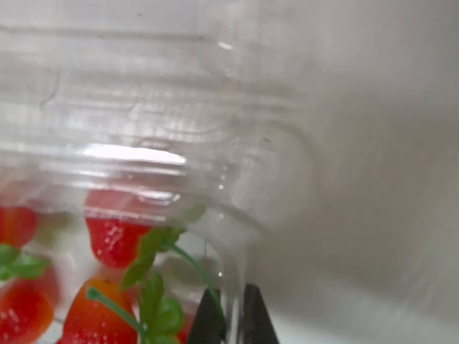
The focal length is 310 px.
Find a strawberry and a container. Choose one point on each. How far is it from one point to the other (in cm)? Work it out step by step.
Strawberry: pixel (99, 339), depth ≈ 9.3 cm
Container: pixel (71, 55), depth ≈ 8.7 cm
Gap in the image plane ≈ 7.8 cm
Depth gap = 9.3 - 8.7 = 0.6 cm
Distance = sqrt(gap in the image plane^2 + depth gap^2) = sqrt(7.8^2 + 0.6^2) = 7.8 cm
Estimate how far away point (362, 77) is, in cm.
8.1
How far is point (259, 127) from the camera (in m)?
0.088
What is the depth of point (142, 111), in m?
0.088
